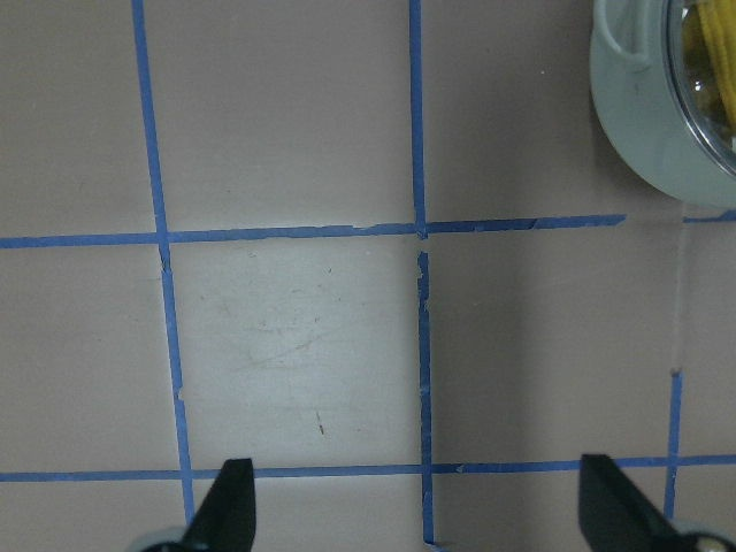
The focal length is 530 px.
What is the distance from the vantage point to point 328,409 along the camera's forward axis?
522mm

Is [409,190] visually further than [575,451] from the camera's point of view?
No

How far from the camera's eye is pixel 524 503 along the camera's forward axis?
21.08 inches

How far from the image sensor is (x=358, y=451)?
529mm

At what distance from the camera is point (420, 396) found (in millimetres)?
518

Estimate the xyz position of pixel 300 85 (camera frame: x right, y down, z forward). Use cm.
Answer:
(-6.2, -17.0, 47.0)

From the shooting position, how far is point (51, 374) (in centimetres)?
52.1

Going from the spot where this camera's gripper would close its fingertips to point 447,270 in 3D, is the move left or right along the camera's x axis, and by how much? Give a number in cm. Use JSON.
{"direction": "right", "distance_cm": 5.9}

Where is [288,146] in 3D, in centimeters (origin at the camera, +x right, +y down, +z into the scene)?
(-7.5, -11.8, 47.9)

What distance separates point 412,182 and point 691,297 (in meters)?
0.28

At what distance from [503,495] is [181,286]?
0.38 metres

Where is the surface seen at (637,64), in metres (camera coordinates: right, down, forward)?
(0.174, -0.139, 0.347)

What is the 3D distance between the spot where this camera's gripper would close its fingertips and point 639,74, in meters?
0.33

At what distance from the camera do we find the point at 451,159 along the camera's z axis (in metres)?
0.48

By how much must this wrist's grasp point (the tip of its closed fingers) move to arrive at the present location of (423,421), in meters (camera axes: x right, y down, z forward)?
(0.039, 0.083, 0.362)

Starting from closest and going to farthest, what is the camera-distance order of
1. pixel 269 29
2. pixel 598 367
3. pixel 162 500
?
pixel 269 29 → pixel 598 367 → pixel 162 500

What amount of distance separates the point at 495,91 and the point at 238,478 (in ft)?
1.38

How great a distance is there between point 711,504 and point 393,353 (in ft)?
1.17

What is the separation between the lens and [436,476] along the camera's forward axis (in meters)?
0.53

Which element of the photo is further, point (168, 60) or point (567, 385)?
point (567, 385)

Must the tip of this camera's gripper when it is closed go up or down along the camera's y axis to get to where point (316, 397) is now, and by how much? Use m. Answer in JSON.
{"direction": "down", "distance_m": 0.059}

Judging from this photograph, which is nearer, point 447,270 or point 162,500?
point 447,270

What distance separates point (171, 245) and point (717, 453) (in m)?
0.56

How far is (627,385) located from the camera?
1.679 feet

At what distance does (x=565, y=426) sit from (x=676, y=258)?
0.621ft

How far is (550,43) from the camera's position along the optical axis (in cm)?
45.9

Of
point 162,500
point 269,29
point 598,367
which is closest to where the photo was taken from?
point 269,29
